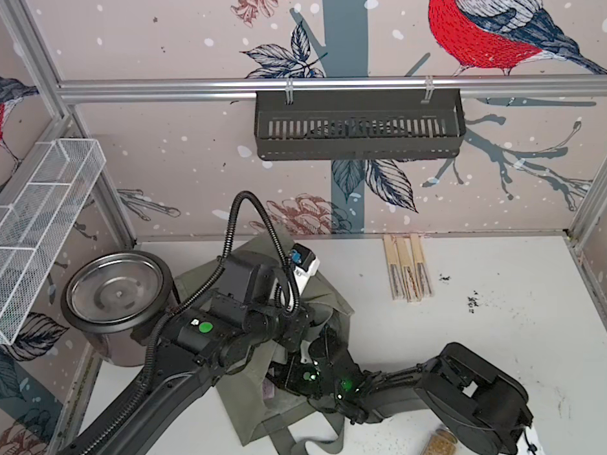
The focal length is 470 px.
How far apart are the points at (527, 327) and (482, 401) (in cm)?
52.9
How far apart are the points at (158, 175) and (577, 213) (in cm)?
105.6
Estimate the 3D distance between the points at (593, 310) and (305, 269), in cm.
76.4
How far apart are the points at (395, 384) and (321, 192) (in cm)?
62.0
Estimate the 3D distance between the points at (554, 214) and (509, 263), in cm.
18.8
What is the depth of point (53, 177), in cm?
90.7
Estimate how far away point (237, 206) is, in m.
0.59
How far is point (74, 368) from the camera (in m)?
1.04
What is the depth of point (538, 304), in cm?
109.6
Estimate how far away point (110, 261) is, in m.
0.96
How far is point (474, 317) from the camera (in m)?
1.08
